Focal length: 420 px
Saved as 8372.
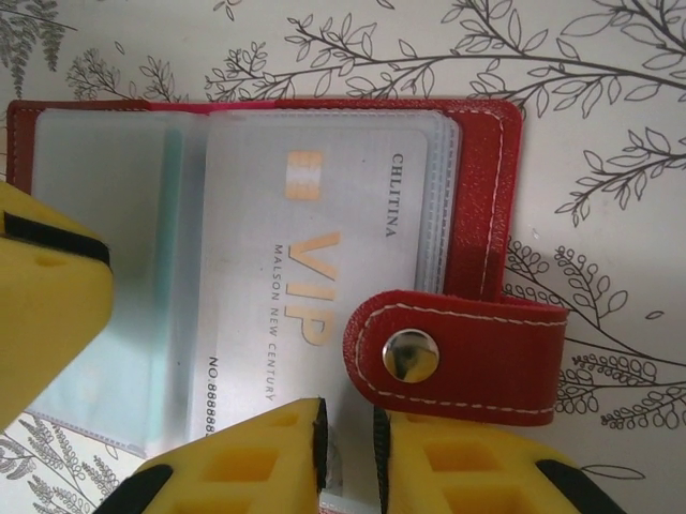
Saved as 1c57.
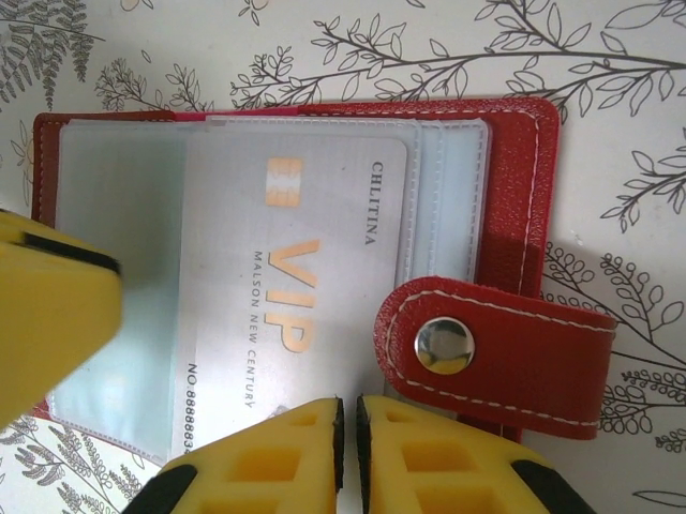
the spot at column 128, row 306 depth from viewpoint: 11.9 centimetres
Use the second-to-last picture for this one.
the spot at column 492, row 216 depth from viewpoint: 8.8 centimetres
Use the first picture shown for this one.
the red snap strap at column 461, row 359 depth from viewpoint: 7.2 centimetres
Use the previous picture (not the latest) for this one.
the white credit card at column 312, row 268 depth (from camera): 9.6 centimetres
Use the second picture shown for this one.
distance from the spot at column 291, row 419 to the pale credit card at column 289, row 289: 3.0 centimetres
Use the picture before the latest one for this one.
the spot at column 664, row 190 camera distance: 8.1 centimetres
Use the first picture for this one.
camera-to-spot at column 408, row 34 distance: 9.8 centimetres
